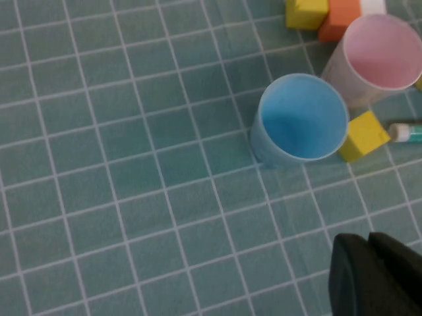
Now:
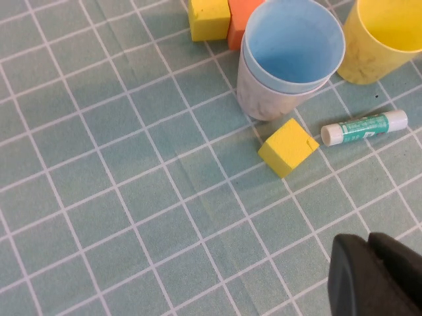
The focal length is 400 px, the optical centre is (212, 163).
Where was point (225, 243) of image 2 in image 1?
[288, 208]
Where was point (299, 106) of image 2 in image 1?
[373, 104]
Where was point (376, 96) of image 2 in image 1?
out of view
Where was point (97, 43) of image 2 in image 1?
[202, 13]
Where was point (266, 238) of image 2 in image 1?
[324, 211]
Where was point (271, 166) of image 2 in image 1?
[339, 150]
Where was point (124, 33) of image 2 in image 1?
[227, 9]
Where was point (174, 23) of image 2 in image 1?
[272, 7]
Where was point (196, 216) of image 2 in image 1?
[266, 180]
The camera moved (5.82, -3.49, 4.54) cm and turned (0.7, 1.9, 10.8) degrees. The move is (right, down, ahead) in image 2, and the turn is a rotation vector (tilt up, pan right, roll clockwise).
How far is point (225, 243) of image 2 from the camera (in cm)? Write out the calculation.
Match in image 1: (288, 208)
Lens distortion: small
With the camera's turn undone = (288, 208) rotated by (-0.7, -1.9, -10.8) degrees = (282, 199)
Parallax in x = 282 − 225 = 57 px
Pixels from centre = 282 − 212 = 70 px
Depth = (focal length × move right − pixels from centre × move ahead) ÷ parallax = (400 × 5.82 − 70 × 4.54) ÷ 57 = (2328 − 317.8) ÷ 57 = 2010.2 ÷ 57 = 35.3 cm
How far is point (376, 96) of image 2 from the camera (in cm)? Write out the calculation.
Match in image 1: out of view, so can't triangulate
Estimated depth ≈ 41.2 cm
